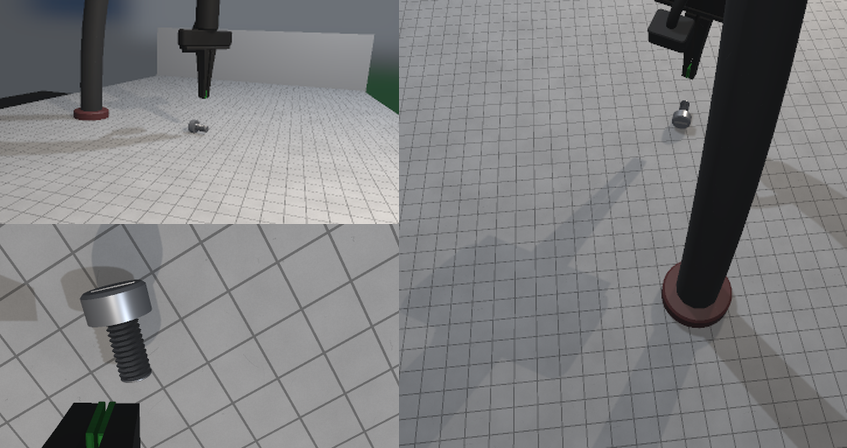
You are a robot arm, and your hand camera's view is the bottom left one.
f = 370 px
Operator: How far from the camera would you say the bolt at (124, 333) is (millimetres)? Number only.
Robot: 165
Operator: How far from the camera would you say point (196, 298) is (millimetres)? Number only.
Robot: 187
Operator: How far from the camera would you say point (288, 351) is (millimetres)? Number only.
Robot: 199
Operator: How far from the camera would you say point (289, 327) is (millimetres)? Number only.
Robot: 196
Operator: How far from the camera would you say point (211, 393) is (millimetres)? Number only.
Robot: 202
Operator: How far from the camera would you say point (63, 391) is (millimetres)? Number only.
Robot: 194
